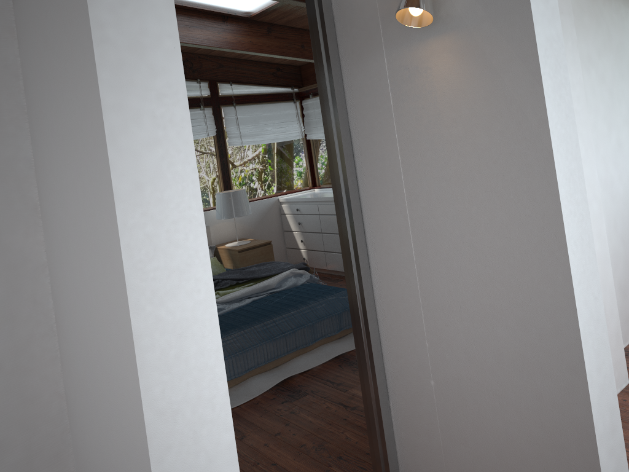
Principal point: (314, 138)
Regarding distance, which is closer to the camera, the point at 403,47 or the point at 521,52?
the point at 521,52

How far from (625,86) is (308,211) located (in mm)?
3608

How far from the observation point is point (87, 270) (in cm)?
105

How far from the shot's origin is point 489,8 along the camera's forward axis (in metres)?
1.54

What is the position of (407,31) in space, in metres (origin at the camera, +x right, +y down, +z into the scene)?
(0.31, -0.36, 1.78)

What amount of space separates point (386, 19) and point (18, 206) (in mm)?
1251

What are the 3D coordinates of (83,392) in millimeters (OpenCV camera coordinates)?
(-503, 552, 1166)

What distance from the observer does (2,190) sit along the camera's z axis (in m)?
1.26

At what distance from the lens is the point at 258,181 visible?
21.9 ft

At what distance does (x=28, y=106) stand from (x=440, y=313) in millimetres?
1391

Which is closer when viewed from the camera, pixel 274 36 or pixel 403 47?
pixel 403 47

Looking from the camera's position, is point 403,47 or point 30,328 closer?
point 30,328

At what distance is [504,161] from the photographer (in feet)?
5.11

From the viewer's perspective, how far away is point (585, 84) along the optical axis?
3.23m

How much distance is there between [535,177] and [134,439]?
116 centimetres

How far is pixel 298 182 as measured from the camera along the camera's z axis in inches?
278

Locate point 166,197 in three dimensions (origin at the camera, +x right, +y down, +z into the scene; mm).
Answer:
(-260, 103, 942)

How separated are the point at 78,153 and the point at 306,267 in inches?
156

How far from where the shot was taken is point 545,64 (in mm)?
1464

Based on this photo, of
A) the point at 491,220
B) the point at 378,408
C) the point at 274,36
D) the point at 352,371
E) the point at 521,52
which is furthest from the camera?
the point at 274,36

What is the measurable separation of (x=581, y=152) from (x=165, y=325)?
2427 mm

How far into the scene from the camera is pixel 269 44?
5302 mm

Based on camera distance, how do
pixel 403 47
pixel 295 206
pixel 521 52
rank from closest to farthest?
pixel 521 52, pixel 403 47, pixel 295 206
